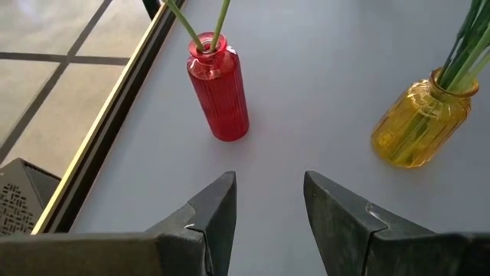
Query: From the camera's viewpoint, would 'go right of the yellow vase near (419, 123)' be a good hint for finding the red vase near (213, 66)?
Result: No.
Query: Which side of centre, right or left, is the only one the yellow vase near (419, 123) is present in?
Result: Right.
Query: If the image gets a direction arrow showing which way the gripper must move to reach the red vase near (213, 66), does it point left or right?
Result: Left.
